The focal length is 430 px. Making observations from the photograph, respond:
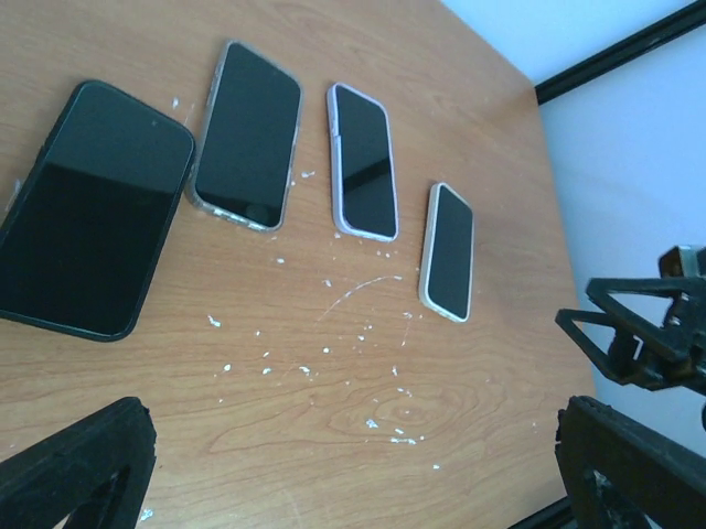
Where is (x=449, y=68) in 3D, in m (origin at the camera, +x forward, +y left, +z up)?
(0.609, -0.142, 0.280)

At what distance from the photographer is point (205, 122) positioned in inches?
12.24

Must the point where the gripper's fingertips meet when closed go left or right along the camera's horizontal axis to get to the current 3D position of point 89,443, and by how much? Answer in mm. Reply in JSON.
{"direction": "left", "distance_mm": 46}

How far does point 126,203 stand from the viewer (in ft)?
0.837

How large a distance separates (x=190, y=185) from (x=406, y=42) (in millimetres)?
386

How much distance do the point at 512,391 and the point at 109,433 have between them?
517mm

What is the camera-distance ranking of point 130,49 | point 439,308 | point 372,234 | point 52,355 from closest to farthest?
point 52,355, point 130,49, point 372,234, point 439,308

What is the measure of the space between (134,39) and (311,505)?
0.349 metres

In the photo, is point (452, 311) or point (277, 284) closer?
point (277, 284)

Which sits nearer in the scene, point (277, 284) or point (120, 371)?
point (120, 371)

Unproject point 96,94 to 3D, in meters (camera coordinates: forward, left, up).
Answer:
(0.259, 0.153, 0.104)

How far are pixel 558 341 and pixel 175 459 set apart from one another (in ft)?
1.861

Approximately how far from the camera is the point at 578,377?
65.8 centimetres

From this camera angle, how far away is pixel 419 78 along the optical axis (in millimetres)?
544

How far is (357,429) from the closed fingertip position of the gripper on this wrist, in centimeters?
27.1

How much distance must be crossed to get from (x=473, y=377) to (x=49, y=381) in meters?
0.390

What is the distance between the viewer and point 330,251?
0.373m

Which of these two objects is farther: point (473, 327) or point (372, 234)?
point (473, 327)

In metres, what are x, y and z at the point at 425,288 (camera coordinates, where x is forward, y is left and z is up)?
(0.435, -0.076, -0.022)

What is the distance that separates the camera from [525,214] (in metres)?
0.666

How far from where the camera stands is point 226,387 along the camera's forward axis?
28.3cm

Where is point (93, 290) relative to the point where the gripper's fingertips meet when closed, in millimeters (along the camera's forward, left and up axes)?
(138, 141, 21)

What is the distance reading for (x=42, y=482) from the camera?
6.3 cm

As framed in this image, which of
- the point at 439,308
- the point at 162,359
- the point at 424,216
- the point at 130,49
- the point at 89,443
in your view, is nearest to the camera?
the point at 89,443

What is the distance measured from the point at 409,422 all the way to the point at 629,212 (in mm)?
588

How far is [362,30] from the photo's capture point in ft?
1.592

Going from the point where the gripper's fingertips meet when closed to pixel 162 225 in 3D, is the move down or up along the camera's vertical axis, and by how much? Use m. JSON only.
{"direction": "up", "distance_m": 0.060}
